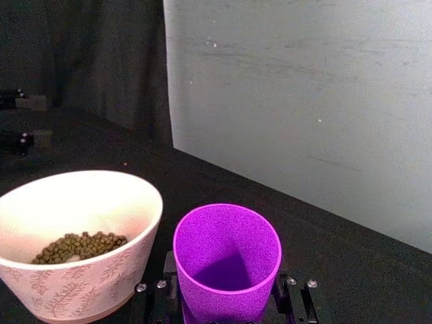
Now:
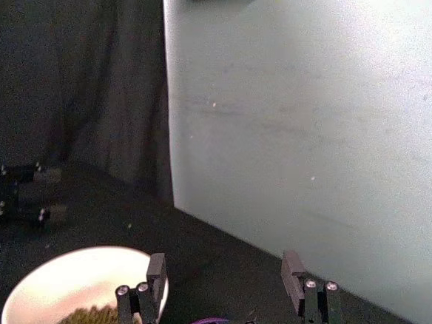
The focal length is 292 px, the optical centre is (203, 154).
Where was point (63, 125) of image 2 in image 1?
[53, 68]
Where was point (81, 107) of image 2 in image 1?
[72, 49]
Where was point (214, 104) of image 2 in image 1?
[214, 45]
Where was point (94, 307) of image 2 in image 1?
[85, 233]
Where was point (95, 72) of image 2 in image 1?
[84, 9]
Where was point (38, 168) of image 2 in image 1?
[20, 93]
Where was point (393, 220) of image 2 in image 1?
[404, 161]
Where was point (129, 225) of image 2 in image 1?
[125, 164]
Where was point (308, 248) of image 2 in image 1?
[312, 194]
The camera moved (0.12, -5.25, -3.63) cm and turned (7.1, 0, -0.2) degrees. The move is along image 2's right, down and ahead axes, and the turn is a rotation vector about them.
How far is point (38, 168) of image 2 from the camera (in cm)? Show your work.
Match in image 1: (20, 93)
Lens distortion: small
Corrected for the turn = (20, 93) rotated by (-7.1, 0, 0.2) degrees = (23, 129)
Shift in y = 129 - 168 = -39 px
Pixels from centre = 129 - 154 = -25 px
Depth = (focal length * move down - pixels from centre * move ahead) / shift = (292 * (-5.25) - (-25) * (-3.63)) / (-39) = (-1533 - 90.75) / (-39) = -1623.75 / (-39) = 41.6 cm
